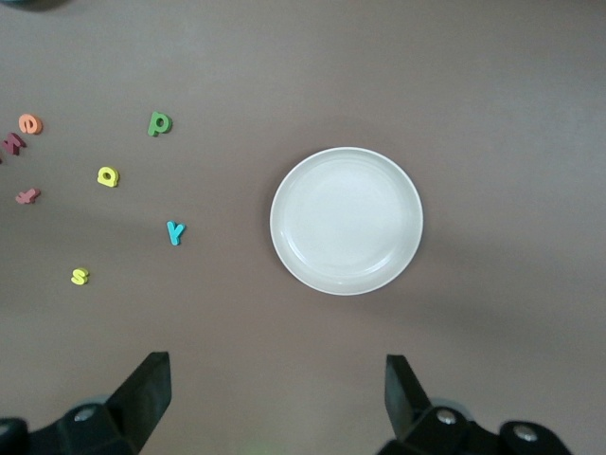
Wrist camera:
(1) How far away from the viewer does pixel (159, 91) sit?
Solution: 479 millimetres
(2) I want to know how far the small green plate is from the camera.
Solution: Not found
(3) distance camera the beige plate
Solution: 498 millimetres
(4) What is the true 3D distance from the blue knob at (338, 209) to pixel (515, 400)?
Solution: Not in view
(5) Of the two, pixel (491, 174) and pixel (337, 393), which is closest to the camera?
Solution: Pixel (491, 174)
